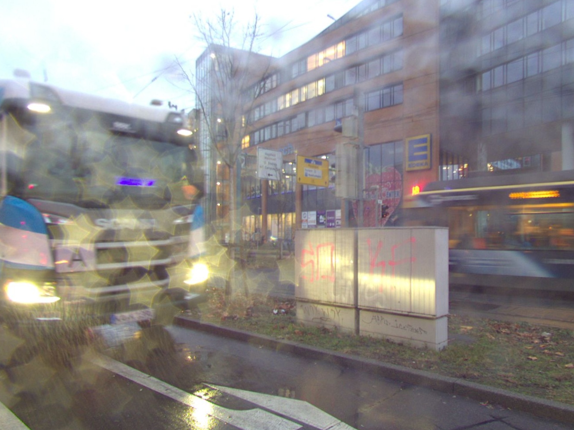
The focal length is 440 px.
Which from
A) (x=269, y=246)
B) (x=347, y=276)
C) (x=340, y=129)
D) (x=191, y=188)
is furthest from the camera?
(x=269, y=246)

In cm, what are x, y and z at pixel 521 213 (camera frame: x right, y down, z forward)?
(622, -5, 1144)

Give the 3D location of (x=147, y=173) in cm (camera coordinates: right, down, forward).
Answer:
(-212, -62, 688)

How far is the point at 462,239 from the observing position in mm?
12690

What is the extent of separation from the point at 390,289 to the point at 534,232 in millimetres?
7663

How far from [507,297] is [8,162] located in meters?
11.1

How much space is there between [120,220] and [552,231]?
34.6 ft

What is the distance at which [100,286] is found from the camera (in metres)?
5.05

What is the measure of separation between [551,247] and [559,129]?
28.8m

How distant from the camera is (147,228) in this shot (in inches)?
219

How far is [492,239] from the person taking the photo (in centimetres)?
1200

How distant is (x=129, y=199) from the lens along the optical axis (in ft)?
17.8

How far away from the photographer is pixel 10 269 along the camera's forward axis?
4.68 metres

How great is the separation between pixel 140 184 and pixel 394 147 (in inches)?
1509

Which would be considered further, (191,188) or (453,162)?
(453,162)

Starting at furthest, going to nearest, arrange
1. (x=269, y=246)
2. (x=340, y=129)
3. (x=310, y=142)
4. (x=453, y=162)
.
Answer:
(x=269, y=246) → (x=310, y=142) → (x=453, y=162) → (x=340, y=129)

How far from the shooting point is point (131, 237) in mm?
5307

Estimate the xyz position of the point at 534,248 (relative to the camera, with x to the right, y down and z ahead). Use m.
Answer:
(6.44, 0.85, 11.17)

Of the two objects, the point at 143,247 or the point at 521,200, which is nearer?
the point at 143,247

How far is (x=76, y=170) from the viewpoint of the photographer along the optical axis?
6878 mm

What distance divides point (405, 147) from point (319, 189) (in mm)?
10818

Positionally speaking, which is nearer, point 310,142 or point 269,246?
point 310,142

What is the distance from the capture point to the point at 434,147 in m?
38.3
